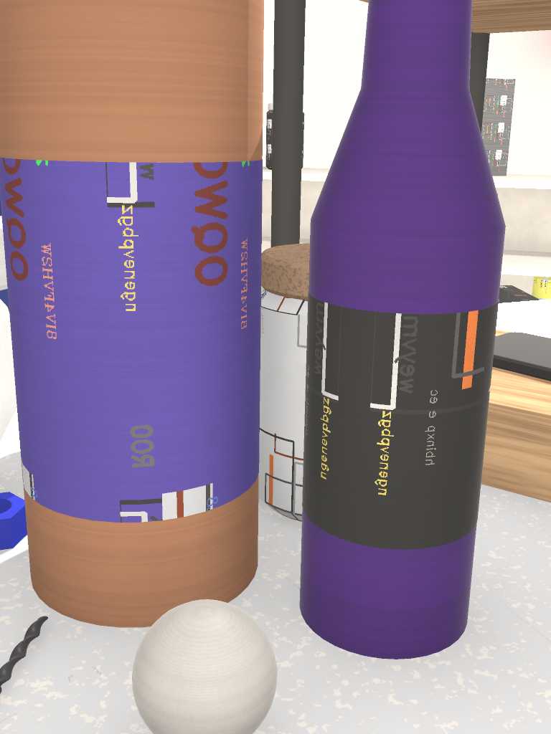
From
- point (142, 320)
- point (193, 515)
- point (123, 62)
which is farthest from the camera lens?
point (193, 515)

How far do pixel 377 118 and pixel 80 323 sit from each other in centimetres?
10.7

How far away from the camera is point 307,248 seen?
1.178 ft

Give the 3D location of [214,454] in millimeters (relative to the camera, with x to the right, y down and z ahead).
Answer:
(-20, 30, 269)

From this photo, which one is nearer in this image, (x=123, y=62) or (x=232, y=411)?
(x=123, y=62)

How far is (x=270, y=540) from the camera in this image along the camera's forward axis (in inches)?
13.21

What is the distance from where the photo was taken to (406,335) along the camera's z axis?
230 mm

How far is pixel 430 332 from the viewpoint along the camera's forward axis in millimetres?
230

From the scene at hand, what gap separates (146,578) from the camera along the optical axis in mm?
270

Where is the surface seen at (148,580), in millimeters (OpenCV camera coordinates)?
(-43, 72, 271)

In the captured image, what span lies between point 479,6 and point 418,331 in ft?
1.026

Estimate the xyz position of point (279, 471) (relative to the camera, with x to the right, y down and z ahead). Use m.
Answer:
(0.002, 0.045, 0.344)

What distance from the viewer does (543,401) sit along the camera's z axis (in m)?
0.460

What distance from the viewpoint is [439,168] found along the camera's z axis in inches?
8.79

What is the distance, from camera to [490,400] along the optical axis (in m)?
0.460

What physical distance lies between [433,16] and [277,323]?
5.51 inches

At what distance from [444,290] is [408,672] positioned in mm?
122

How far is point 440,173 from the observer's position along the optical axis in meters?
0.223

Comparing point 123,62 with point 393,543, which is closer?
point 123,62

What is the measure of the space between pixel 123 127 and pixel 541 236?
1682mm

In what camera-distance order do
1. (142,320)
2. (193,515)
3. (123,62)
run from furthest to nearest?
(193,515), (142,320), (123,62)

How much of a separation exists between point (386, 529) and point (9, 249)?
149 millimetres
